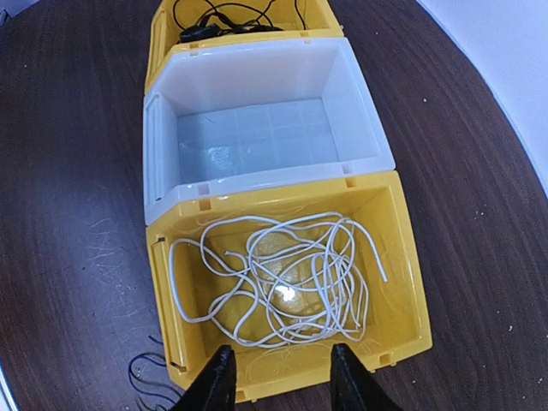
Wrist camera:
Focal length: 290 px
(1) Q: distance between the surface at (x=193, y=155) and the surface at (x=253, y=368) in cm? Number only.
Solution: 18.6
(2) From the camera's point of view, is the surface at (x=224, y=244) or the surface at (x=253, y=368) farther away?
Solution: surface at (x=224, y=244)
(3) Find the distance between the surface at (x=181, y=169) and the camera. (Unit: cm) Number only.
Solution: 25.3
